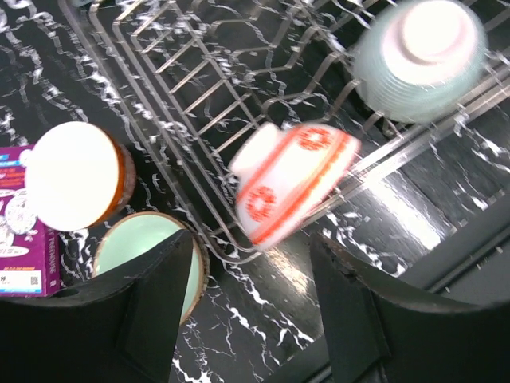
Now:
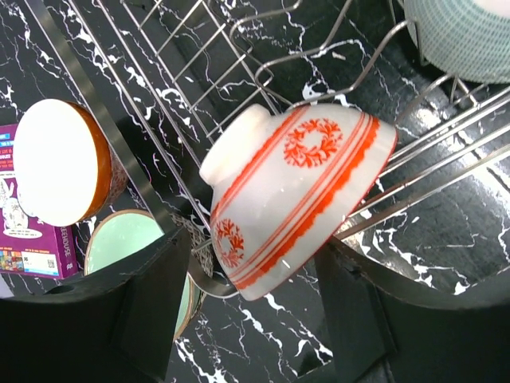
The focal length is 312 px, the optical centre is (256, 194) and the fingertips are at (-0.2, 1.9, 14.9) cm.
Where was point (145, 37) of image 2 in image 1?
[155, 81]
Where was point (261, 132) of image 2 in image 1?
[280, 136]
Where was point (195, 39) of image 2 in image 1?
[199, 86]
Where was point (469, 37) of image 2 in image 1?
[393, 93]
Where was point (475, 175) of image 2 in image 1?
[401, 186]
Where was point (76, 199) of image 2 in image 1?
[91, 205]
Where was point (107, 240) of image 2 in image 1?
[114, 244]
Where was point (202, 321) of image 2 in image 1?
[190, 325]
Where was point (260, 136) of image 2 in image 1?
[280, 138]
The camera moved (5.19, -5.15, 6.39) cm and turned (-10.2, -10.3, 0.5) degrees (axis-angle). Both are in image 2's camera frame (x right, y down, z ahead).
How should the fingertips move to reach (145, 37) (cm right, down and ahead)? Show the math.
Same point in image 1: (155, 81)
Lens distortion: small
Corrected for the turn = (155, 81) rotated by (10.2, 10.3, -0.5) degrees = (207, 20)
Shift in x = 207 - 145 = 62 px
Pixels from centre = 207 - 256 = -49 px
Depth = (focal length · move right - pixels from centre · move ahead) / shift = (312 · 5.19 - (-49) · 6.39) / 62 = (1619.28 - (-313.11)) / 62 = 1932.39 / 62 = 31.2 cm
Right of the camera ≈ -11.2 cm
Down from the camera ≈ -16.0 cm
Offset = (right, down, depth) - fingertips = (-11.2, -16.0, 31.2) - (-0.2, 1.9, 14.9) = (-11.0, -17.9, 16.3) cm
Would the fingertips close on that exact spot? no
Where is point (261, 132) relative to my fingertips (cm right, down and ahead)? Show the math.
Same point in image 1: (280, 136)
Lens distortion: small
Corrected for the turn = (280, 136) rotated by (10.2, 10.3, -0.5) degrees = (340, 72)
Shift in x = 340 - 261 = 79 px
Pixels from centre = 340 - 256 = 84 px
Depth = (focal length · move right - pixels from centre · move ahead) / shift = (312 · 5.19 - 84 · 6.39) / 79 = (1619.28 - 536.76) / 79 = 1082.52 / 79 = 13.7 cm
Right of the camera = (x - centre x) · depth / focal length = (261 - 256) · 13.7 / 312 = 0.2 cm
Down from the camera = (y - centre y) · depth / focal length = (132 - 194) · 13.7 / 312 = -2.7 cm
Offset = (right, down, depth) - fingertips = (0.2, -2.7, 13.7) - (-0.2, 1.9, 14.9) = (0.4, -4.6, -1.2) cm
Would the fingertips close on that exact spot? no
